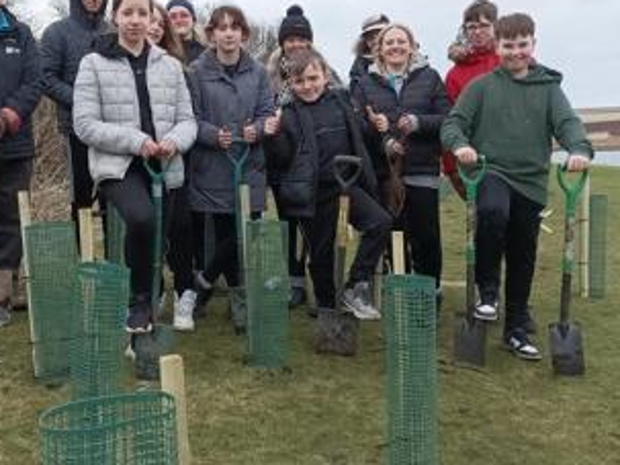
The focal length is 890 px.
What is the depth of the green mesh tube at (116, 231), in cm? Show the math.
Opposite edges: (112, 205), (112, 262)
True size ~ 31.6 cm
Size in the image = 262 - 205 = 57 px
Depth = focal length * true size / size in the image = 890 * 31.6 / 57 = 493.4 cm
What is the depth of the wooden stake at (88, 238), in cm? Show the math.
Opposite edges: (86, 208), (89, 262)
True size ~ 23.5 cm
Size in the image = sqrt((89 - 86)**2 + (262 - 208)**2) = 54 px
Depth = focal length * true size / size in the image = 890 * 23.5 / 54 = 387.3 cm
